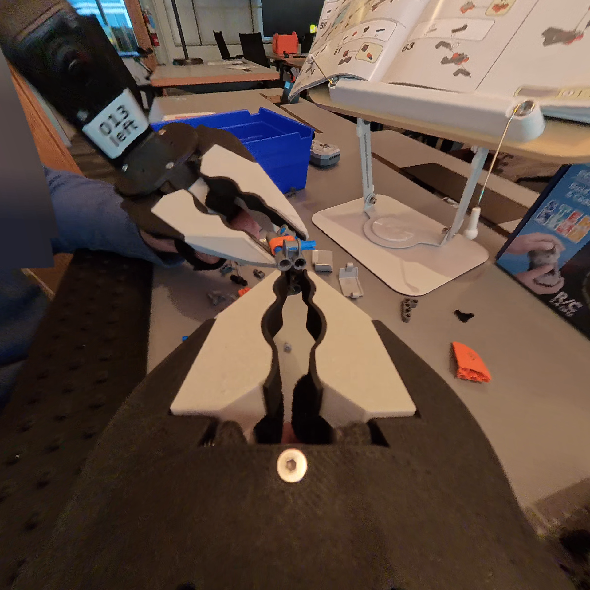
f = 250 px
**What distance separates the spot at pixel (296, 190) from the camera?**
Approximately 0.49 meters.

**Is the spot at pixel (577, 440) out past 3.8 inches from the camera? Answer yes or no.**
yes

